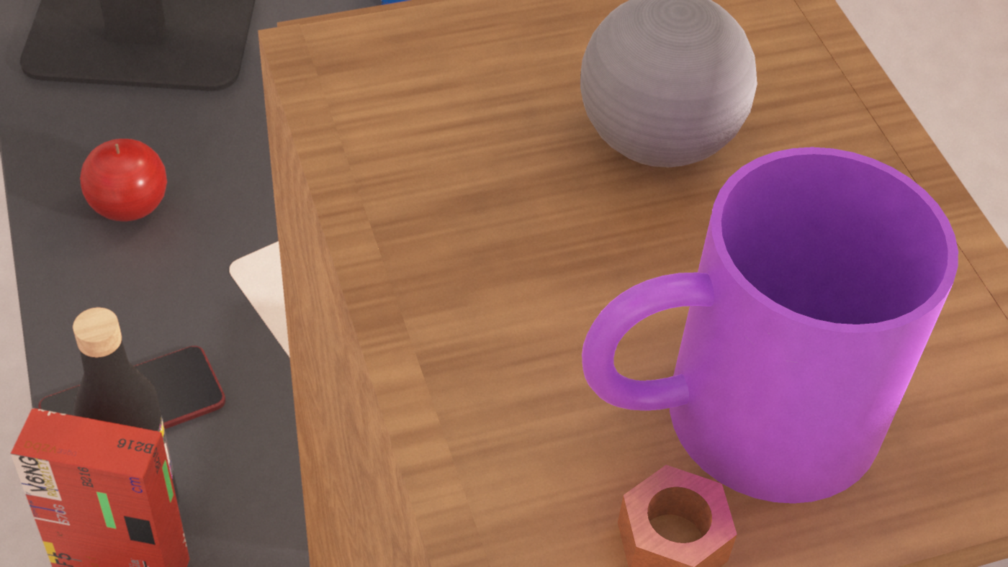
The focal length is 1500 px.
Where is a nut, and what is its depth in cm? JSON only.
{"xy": [682, 502], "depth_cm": 48.0}
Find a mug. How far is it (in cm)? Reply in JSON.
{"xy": [776, 364], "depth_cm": 44.0}
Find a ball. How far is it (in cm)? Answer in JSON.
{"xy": [668, 80], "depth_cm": 53.7}
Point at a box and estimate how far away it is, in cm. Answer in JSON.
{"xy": [99, 492], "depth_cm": 103.8}
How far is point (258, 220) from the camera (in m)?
1.402
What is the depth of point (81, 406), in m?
1.077
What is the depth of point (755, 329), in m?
0.435
